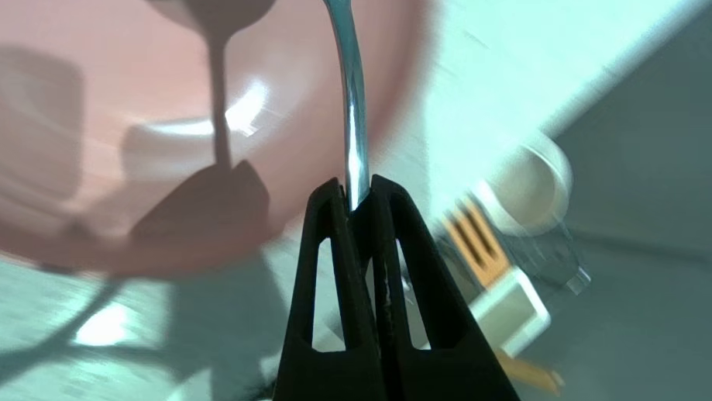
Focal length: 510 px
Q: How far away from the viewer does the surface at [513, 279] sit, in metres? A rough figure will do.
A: 0.59 m
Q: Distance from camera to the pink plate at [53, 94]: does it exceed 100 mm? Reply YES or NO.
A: YES
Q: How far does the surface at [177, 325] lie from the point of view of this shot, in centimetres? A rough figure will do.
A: 19 cm
